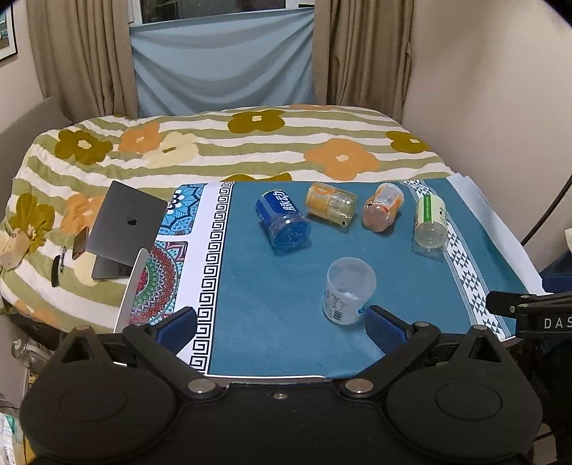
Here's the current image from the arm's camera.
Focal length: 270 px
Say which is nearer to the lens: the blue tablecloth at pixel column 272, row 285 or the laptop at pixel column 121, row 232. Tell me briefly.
the blue tablecloth
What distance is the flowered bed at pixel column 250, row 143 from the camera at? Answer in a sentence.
It's 1.012 m away.
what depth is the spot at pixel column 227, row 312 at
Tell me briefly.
About 0.356 m.
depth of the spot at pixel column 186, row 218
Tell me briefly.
Depth: 0.480 m.
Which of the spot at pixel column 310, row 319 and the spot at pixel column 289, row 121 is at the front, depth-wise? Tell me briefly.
Closer: the spot at pixel column 310, row 319
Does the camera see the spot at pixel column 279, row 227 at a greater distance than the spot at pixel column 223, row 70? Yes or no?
No
